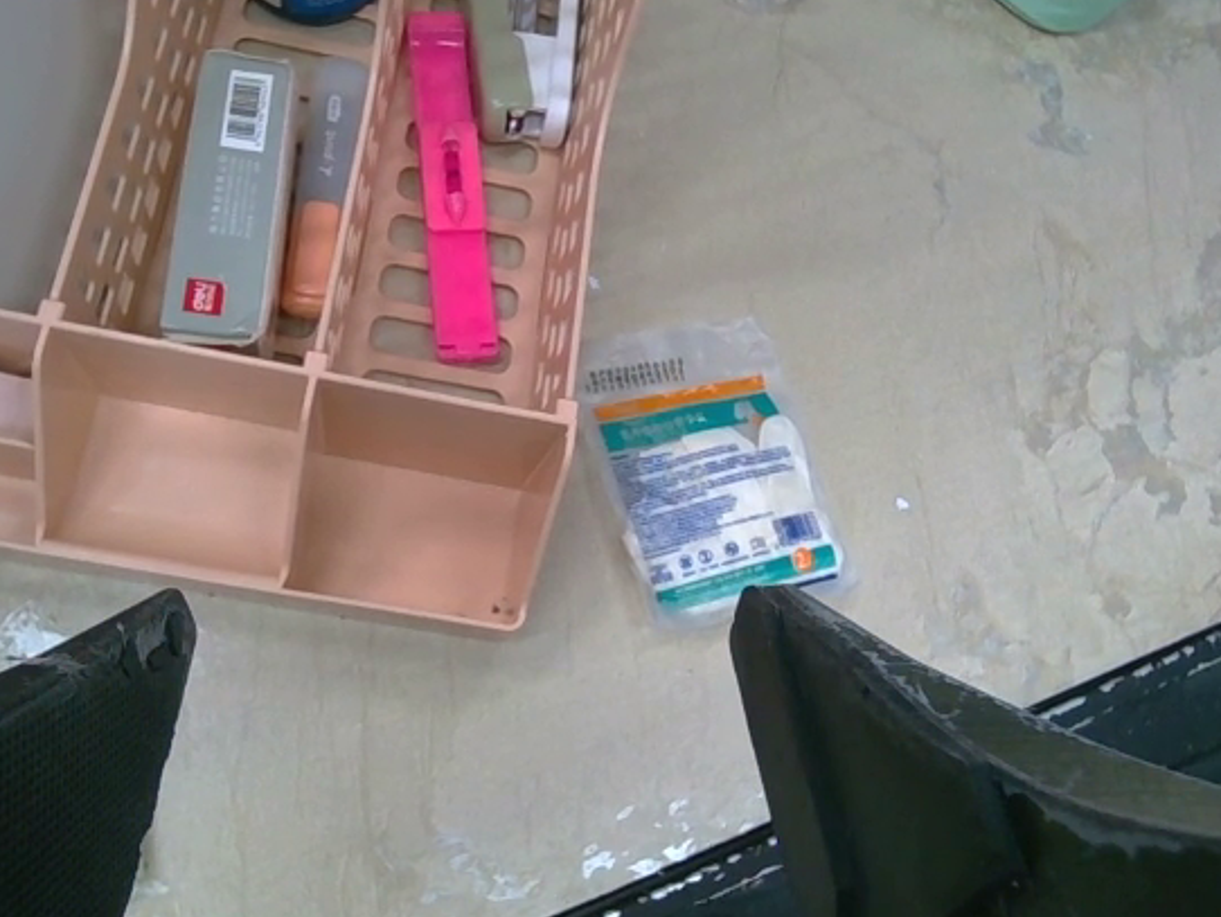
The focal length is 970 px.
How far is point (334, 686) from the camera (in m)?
0.356
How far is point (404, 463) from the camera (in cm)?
37.2
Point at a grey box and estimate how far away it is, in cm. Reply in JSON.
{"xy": [235, 176], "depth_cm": 34.1}
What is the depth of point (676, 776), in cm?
36.9
